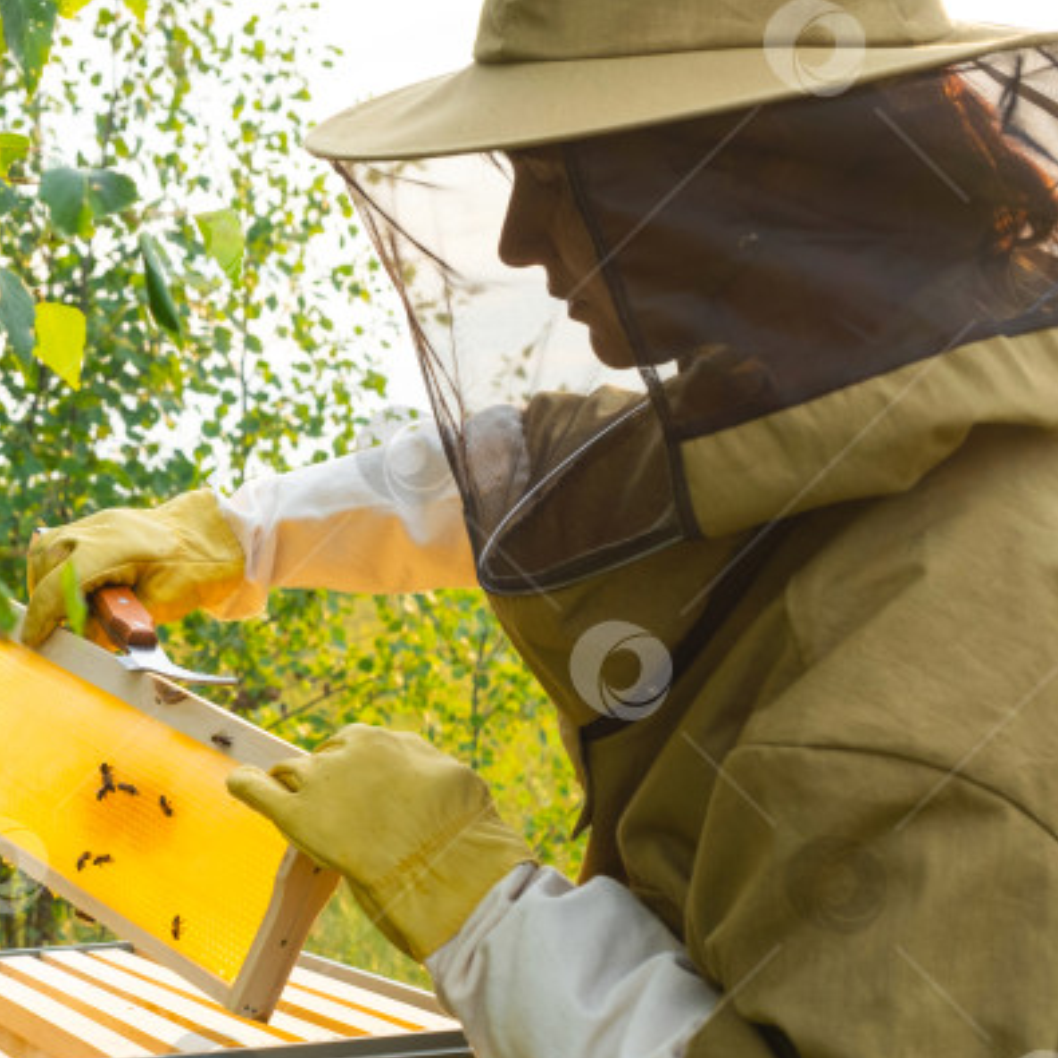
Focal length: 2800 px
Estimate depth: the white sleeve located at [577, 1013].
1.30 metres
